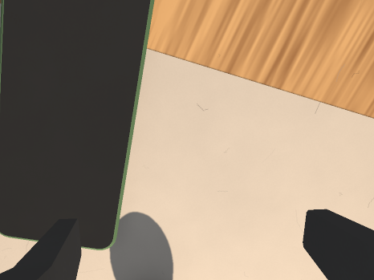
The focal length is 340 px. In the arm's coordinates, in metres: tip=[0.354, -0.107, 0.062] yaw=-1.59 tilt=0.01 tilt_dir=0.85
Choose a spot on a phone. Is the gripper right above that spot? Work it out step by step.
Phone: at (67, 106)
Where the gripper would land: (168, 161)
Gap right in the image ~ -0.055 m
Gap up in the image ~ 0.035 m
Image right, in the arm's axes = (cos(yaw), sin(yaw)) = (cos(-1.59), sin(-1.59)) = (-0.019, -1.000)
Image up, in the arm's axes = (-sin(yaw), cos(yaw)) = (1.000, -0.019)
Move = gap right * image right + gap up * image up = -0.055 * (-0.019, -1.000) + 0.035 * (1.000, -0.019) = (0.036, 0.054) m
Target = tip + move = (0.354, -0.107) + (0.036, 0.054) = (0.390, -0.053) m
Distance to move = sqrt(0.036**2 + 0.054**2) = 0.065 m
Lined up (within 0.02 m)? 0.065 >= 0.02, so no
